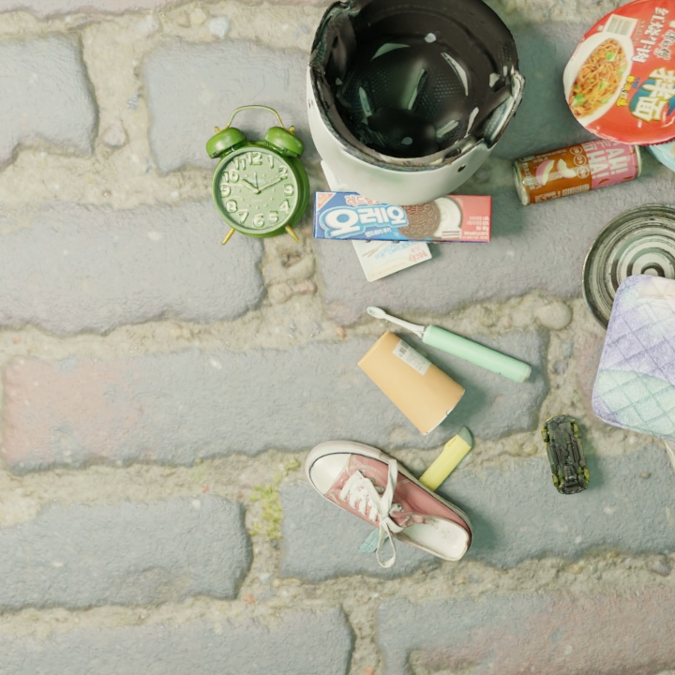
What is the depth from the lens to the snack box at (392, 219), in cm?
100.9
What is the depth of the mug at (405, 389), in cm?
107.2
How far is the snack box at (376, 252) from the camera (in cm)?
104.7
